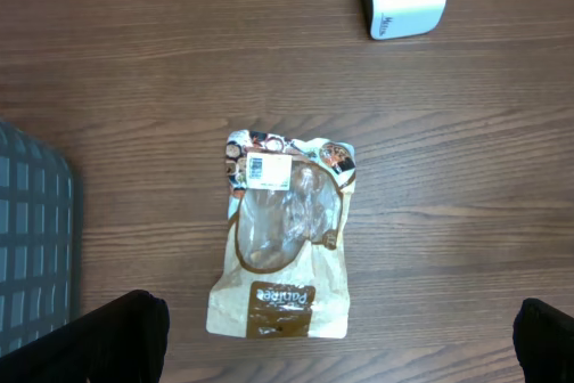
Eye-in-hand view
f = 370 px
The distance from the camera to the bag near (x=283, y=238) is 421 mm.
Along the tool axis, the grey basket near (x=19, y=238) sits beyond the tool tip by 180 mm.
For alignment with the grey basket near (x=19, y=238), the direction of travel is left.
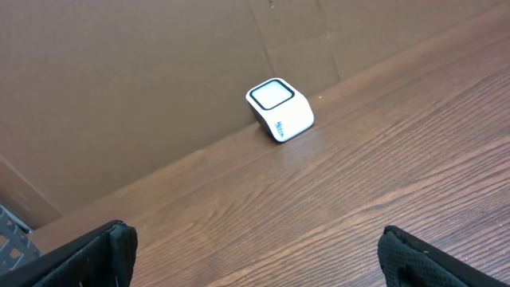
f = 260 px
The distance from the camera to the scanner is 481 mm.
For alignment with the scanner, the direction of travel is right.
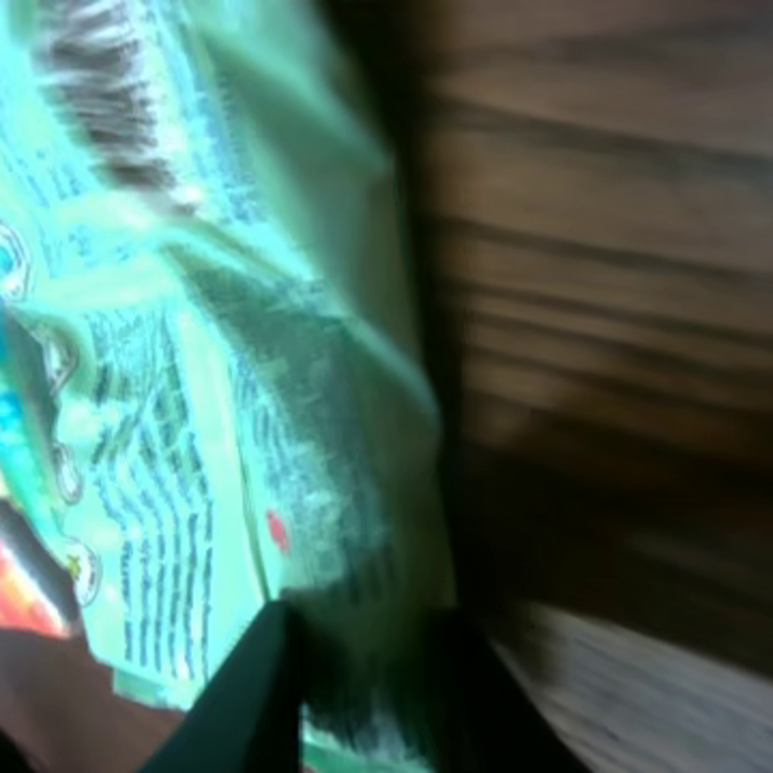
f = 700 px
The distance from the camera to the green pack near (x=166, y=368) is 92 mm.
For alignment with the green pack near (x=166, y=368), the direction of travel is left.
